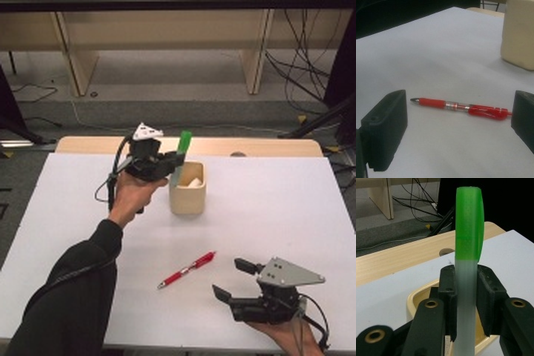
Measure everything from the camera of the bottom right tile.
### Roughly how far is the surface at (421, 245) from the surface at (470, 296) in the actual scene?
14.0 inches

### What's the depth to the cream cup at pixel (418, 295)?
6.7 inches

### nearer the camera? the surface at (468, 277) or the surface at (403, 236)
the surface at (468, 277)

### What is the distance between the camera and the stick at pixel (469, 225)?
3.4 inches

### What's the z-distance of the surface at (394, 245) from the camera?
57.6 inches

